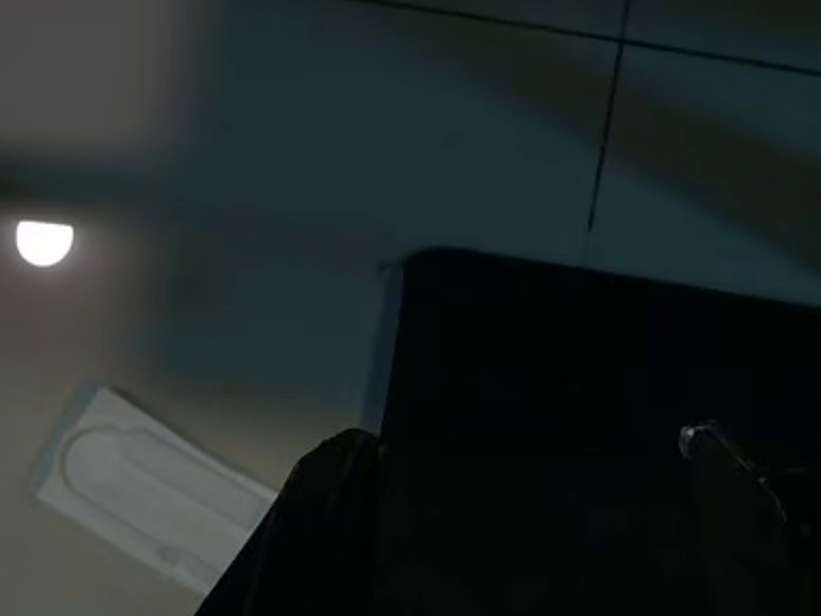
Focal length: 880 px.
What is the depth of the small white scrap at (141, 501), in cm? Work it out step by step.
Actual span ≈ 9.7 cm
Edges: (115, 544), (179, 440)
Span in pixels = √((179 − 115)² + (544 − 440)²) = 122 px
Depth = focal length × actual span ÷ span in pixels = 880 × 9.7 ÷ 122 = 70.0 cm
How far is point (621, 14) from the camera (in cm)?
74.4
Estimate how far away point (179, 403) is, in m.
0.71
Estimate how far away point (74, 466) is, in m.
0.71
